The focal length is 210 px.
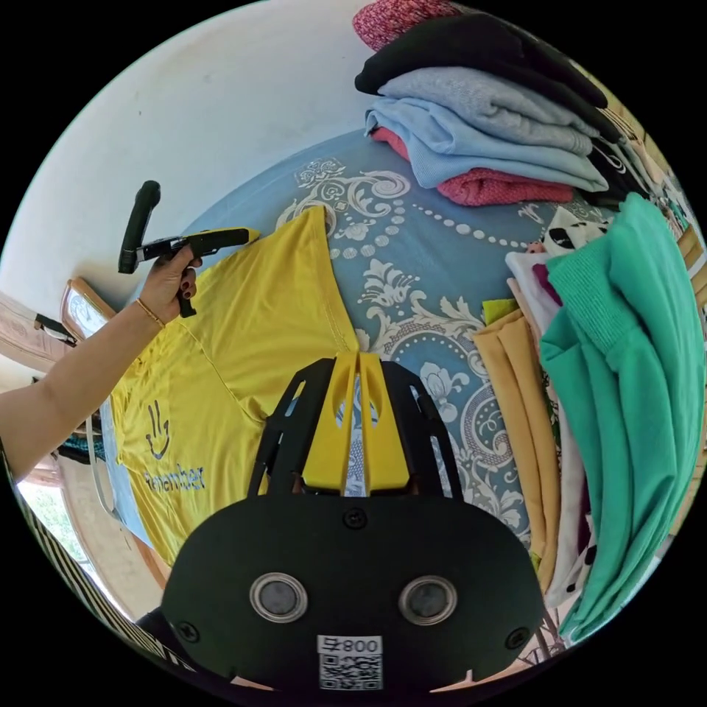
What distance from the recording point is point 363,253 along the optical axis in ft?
0.777

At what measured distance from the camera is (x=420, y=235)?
22.3cm

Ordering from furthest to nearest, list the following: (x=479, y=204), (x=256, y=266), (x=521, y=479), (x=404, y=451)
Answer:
(x=256, y=266), (x=479, y=204), (x=521, y=479), (x=404, y=451)

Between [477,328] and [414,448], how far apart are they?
0.545 feet

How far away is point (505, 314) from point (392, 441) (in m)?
0.181

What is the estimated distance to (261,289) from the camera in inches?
10.46

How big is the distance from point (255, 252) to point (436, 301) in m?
0.287

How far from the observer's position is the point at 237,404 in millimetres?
236

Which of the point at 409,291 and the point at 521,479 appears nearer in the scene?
the point at 521,479

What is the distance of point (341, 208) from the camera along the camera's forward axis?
26.7cm

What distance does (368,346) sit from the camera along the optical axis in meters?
0.207

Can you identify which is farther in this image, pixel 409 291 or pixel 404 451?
pixel 409 291

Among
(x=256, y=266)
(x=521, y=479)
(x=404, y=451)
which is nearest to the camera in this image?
(x=404, y=451)

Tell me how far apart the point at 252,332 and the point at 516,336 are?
0.968 feet

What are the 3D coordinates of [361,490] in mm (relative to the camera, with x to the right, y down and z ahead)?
(7, 133, 184)

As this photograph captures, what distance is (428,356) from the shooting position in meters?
0.191

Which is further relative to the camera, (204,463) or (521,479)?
(204,463)

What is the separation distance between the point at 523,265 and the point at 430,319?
10.6cm

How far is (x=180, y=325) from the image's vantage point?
1.023ft

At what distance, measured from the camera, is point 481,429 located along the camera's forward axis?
16.5 cm

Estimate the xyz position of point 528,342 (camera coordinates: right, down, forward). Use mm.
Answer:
(149, -14, 141)

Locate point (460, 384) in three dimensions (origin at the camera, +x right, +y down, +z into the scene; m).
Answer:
(0.099, 0.024, 0.178)

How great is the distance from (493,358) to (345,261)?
0.199 metres
